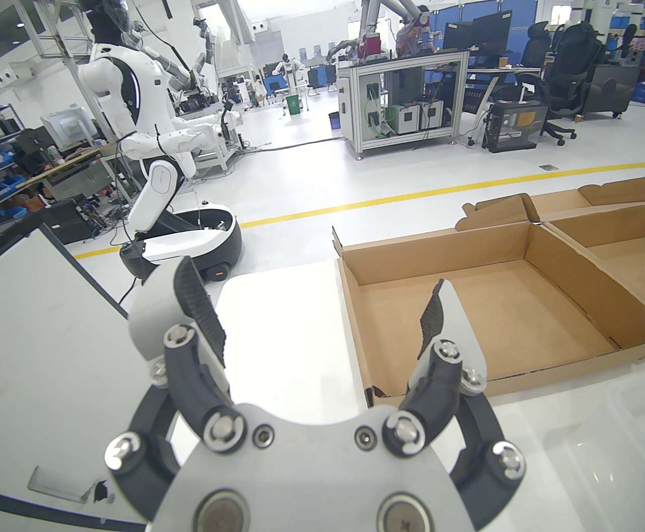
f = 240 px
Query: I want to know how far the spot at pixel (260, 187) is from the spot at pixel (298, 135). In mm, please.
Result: It comes to 1977 millimetres.
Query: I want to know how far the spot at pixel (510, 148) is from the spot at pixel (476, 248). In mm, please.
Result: It comes to 3109 millimetres.
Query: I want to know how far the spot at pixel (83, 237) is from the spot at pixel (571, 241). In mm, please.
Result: It comes to 3850 millimetres.
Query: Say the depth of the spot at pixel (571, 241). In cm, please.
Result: Roughly 31.4 centimetres from the viewpoint.
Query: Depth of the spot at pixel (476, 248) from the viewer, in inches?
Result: It's 15.3 inches away.
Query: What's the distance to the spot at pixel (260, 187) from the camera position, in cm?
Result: It's roughly 277.2 centimetres from the lens.
